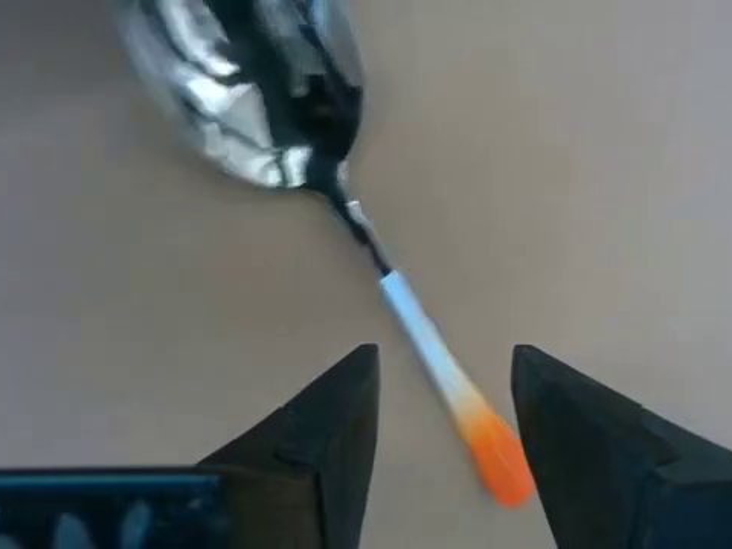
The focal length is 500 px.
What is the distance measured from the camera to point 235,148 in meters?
0.116

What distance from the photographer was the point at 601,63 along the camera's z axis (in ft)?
0.458

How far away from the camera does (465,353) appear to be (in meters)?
0.164

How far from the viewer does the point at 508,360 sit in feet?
0.566

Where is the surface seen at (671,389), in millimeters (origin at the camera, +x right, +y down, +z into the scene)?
(142, 53, 217)

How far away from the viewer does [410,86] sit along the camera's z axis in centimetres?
12.4

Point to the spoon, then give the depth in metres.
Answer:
[415,322], 0.152 metres

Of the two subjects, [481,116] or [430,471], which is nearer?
[481,116]

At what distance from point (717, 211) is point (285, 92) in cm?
17.0

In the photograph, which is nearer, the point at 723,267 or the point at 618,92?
the point at 618,92

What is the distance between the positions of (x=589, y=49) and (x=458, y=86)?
43 millimetres

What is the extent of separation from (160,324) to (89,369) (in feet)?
0.065

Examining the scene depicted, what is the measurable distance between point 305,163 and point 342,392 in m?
0.064

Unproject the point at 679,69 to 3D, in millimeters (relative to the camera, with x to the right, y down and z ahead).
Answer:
(100, -65, 149)

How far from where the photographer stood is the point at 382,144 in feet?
0.417

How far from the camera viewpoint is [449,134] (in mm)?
132

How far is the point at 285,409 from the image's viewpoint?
0.073m
